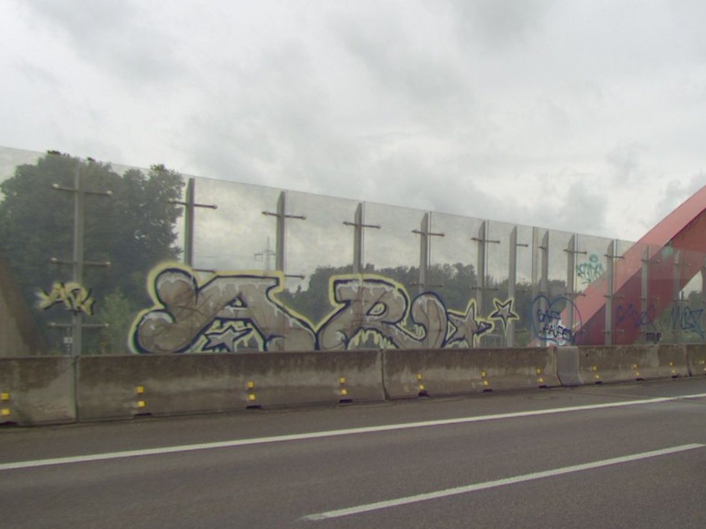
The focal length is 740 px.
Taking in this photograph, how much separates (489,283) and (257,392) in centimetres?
772

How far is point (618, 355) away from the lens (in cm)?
2014

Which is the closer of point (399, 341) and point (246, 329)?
point (246, 329)

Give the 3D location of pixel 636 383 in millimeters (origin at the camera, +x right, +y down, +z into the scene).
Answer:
(7715, 3087, 19254)

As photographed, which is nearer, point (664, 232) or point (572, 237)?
point (572, 237)

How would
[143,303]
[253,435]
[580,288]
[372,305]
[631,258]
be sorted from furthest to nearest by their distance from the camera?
[631,258]
[580,288]
[372,305]
[143,303]
[253,435]

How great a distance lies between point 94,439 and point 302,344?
20.0ft

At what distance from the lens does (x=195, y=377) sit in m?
13.1

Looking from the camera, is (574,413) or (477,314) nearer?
(574,413)

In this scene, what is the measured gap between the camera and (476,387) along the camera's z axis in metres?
16.6

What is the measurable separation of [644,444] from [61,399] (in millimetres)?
8732

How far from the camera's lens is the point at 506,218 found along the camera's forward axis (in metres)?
19.5

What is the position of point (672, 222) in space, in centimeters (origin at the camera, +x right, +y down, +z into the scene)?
(1176, -149, 2630)

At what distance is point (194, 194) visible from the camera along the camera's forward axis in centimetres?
1448

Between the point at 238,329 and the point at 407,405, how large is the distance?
3647mm

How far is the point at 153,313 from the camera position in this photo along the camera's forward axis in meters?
13.8

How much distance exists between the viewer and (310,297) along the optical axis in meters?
15.9

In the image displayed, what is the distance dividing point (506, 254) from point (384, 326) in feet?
14.6

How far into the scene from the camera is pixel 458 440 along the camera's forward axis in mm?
9527

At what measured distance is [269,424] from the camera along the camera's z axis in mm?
11104

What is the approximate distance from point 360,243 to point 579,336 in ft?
28.8

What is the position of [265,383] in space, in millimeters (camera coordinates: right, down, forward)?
(-1616, 2153, 13824)

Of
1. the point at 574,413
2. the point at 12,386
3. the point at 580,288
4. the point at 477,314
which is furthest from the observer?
the point at 580,288
